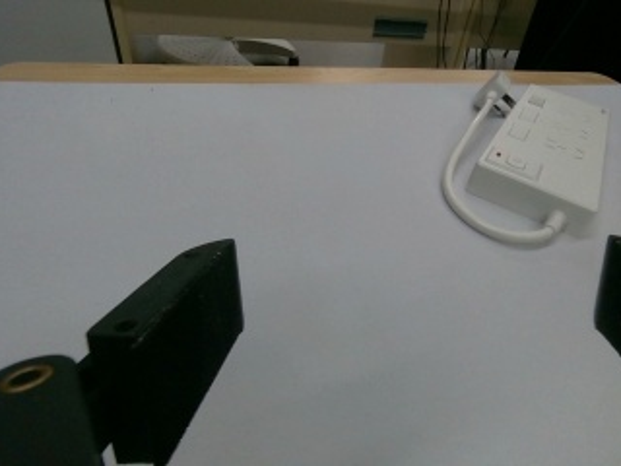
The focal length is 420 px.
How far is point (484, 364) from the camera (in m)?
0.20
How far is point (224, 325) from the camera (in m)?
0.09
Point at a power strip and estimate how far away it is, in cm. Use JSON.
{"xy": [544, 162], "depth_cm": 31.3}
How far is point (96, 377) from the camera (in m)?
0.06
